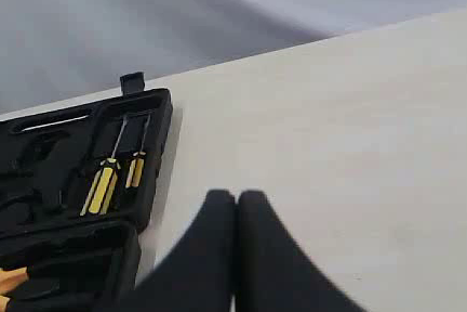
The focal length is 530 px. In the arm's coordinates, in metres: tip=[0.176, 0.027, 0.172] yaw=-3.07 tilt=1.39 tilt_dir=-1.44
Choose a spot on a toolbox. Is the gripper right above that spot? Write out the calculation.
Toolbox: pixel (157, 147)
Going straight down, the gripper lands: below the picture
Offset right in the picture ≈ -0.119 m
Offset up in the picture ≈ 0.333 m
Picture right, in the arm's axes = (cos(yaw), sin(yaw)) = (cos(-3.07), sin(-3.07)) = (-0.997, -0.072)
Picture up, in the arm's axes = (-sin(yaw), cos(yaw)) = (0.072, -0.997)
Move = offset right * picture right + offset up * picture up = -0.119 * (-0.997, -0.072) + 0.333 * (0.072, -0.997) = (0.143, -0.323) m
Target = tip + move = (0.176, 0.027) + (0.143, -0.323) = (0.319, -0.296) m
Length of the move = sqrt(0.143^2 + (-0.323)^2) = 0.353 m
Lined up (within 0.02 m)? 0.353 >= 0.02, so no
